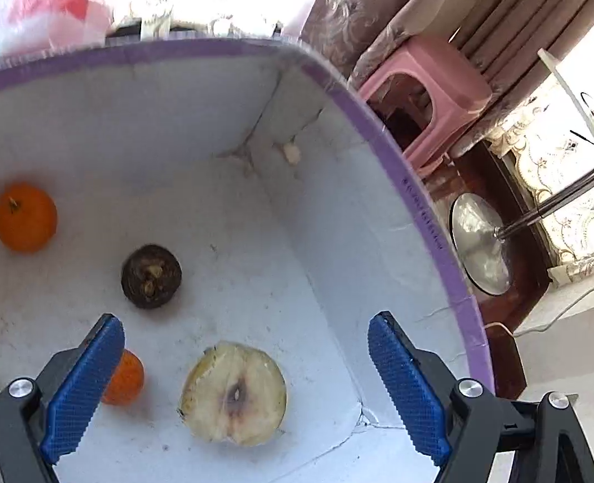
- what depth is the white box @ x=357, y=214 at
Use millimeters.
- Around 197 mm.
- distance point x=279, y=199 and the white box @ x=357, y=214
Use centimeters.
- That's roughly 7.4 cm.
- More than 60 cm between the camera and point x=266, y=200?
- nope
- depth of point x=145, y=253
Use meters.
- 0.192 m, roughly.
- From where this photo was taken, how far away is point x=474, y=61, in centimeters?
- Depth: 103.8 cm.
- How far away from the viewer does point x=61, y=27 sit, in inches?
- That's 4.9 in.
